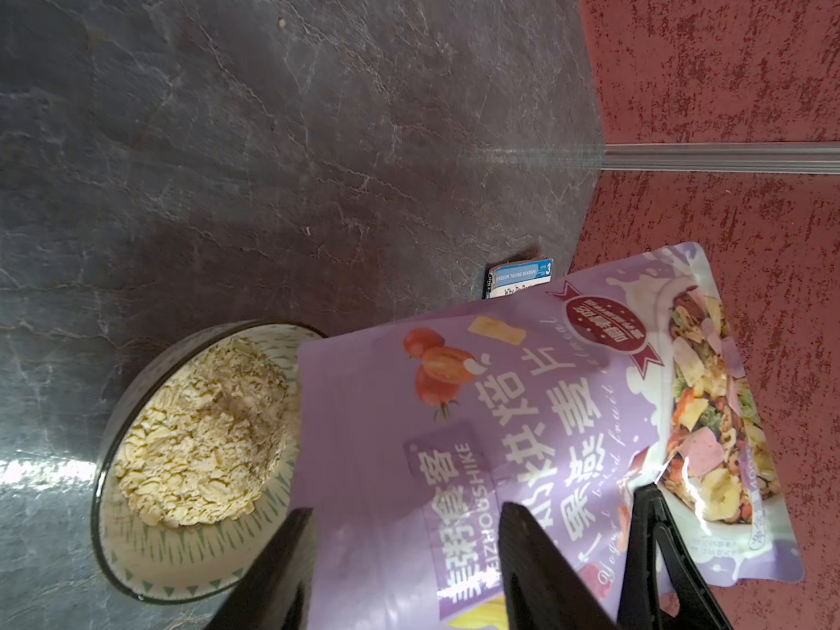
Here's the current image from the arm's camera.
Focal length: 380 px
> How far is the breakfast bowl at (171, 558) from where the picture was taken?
~16.4 cm
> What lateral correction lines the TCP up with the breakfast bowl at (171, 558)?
10.1 cm left
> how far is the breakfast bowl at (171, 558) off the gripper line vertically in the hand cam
7.5 cm down
